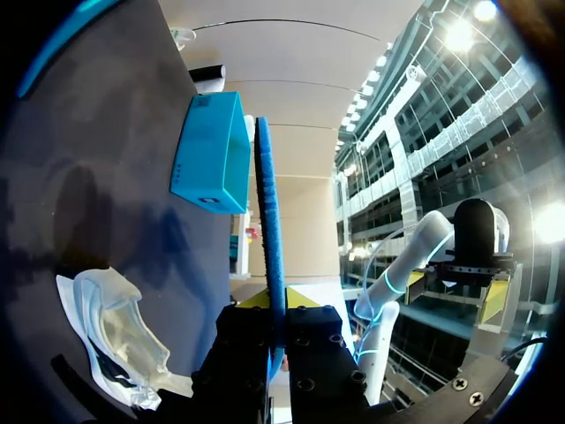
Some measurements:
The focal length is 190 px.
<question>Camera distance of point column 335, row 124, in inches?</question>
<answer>About 89.6 in from the camera.</answer>
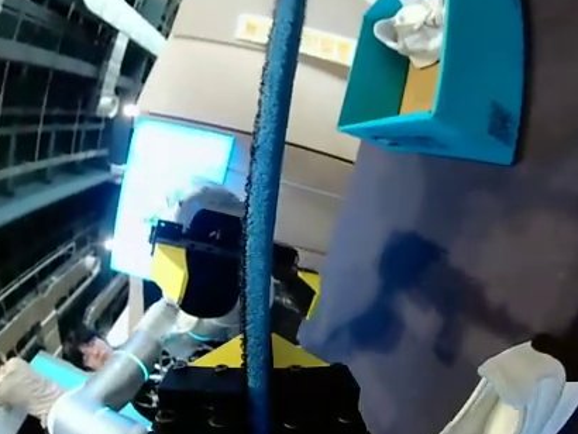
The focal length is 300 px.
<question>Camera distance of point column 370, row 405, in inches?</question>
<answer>About 17.4 in from the camera.</answer>
